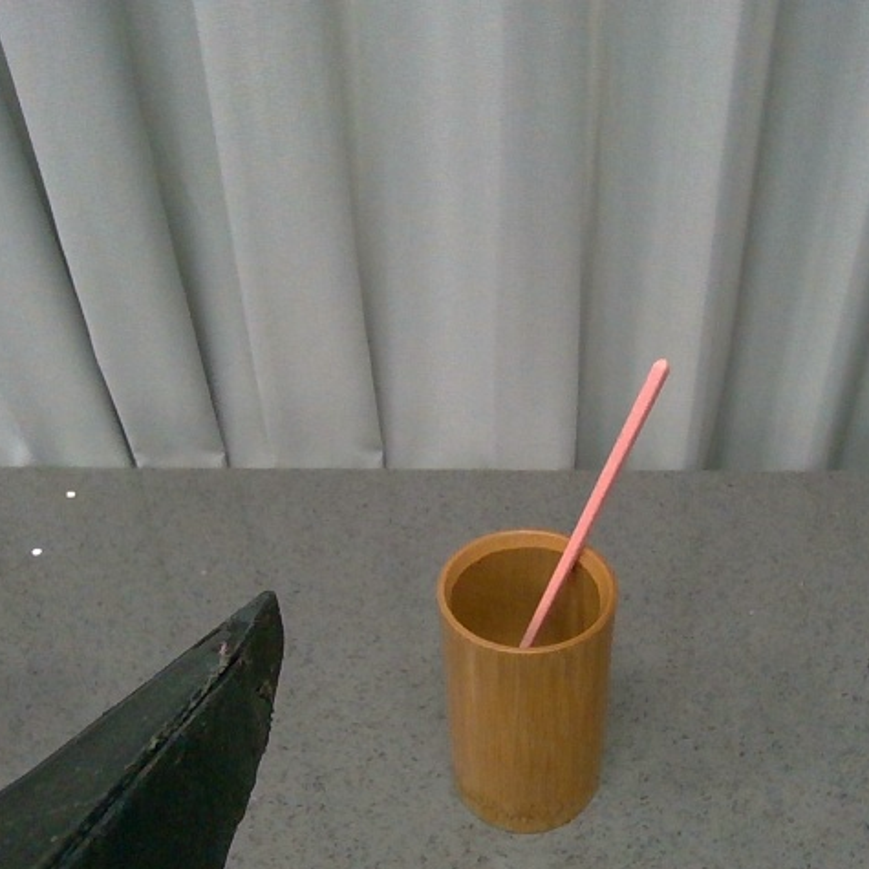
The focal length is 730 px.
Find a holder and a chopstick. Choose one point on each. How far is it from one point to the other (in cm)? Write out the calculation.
Holder: at (527, 732), depth ≈ 31.8 cm
Chopstick: at (606, 476), depth ≈ 33.4 cm
Gap in the image plane ≈ 11.7 cm
Depth gap = 33.4 - 31.8 = 1.6 cm
Distance = √(gap in the image plane² + depth gap²) = √(11.7² + 1.6²) = 11.8 cm
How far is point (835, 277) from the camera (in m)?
0.564
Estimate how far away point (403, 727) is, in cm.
41.2
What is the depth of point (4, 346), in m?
0.585
